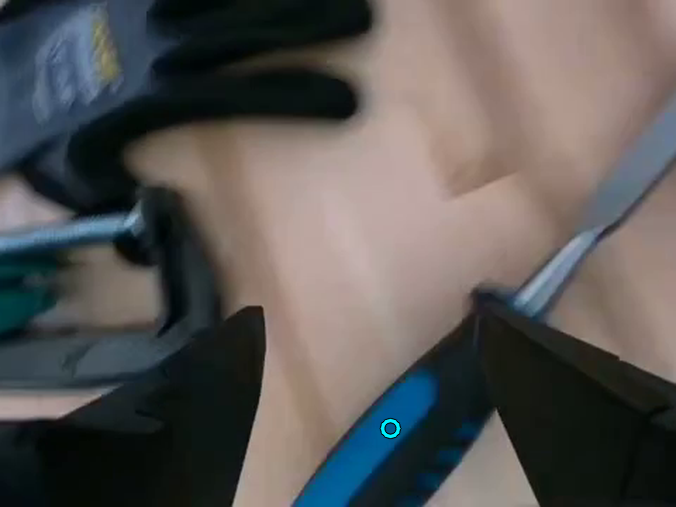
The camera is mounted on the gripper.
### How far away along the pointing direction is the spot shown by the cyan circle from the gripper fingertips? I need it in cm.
Approximately 1.9 centimetres

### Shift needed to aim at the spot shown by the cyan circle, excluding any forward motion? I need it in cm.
Right by 1.0 centimetres; down by 4.8 centimetres

